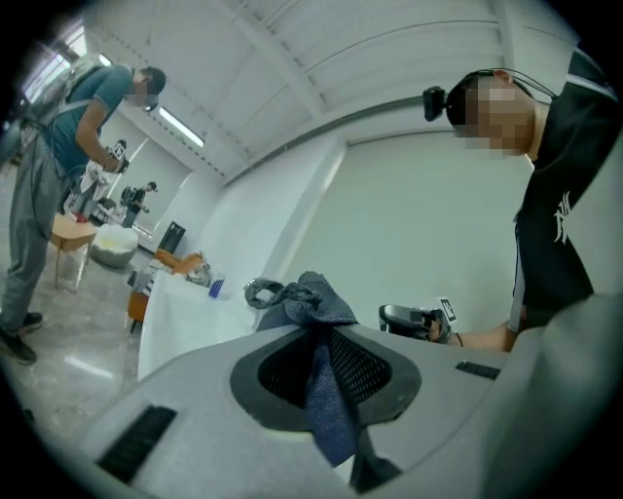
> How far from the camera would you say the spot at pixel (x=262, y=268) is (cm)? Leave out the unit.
91.0
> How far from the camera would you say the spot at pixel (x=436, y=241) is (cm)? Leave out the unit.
59.1
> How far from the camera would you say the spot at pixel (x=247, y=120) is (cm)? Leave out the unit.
179.5
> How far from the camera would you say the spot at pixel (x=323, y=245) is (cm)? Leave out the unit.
95.6
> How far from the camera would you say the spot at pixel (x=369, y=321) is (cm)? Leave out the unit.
62.0
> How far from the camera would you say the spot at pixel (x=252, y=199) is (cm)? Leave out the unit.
169.0
